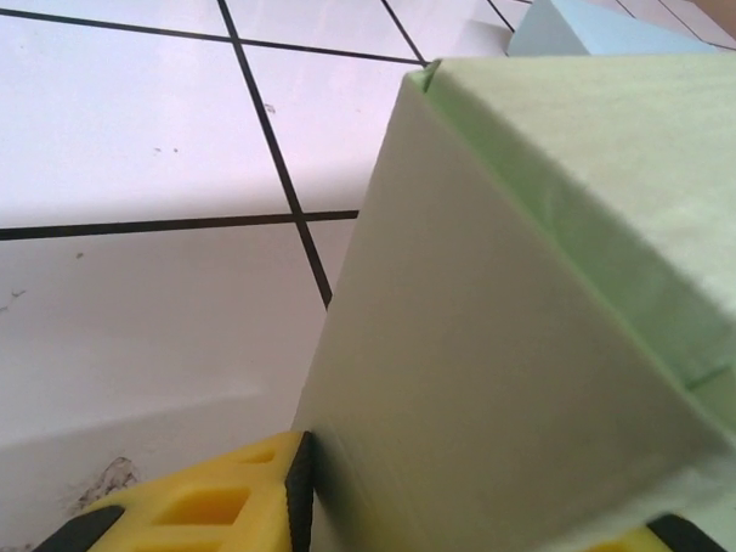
Q1. Length of the straight line joining the spot at (132, 134) and the spot at (151, 13) in metres? Just the number.
A1. 0.074

Q2. Length of the straight line joining the spot at (61, 268) and the spot at (12, 71) in metres? Just the number.
A2. 0.080

Q3. Length of the straight line joining the spot at (400, 32) and the spot at (649, 11) in metres? Just the number.
A3. 0.366

Q4. Does the spot at (132, 134) lie farther from the camera than the spot at (151, 13)?
A4. no

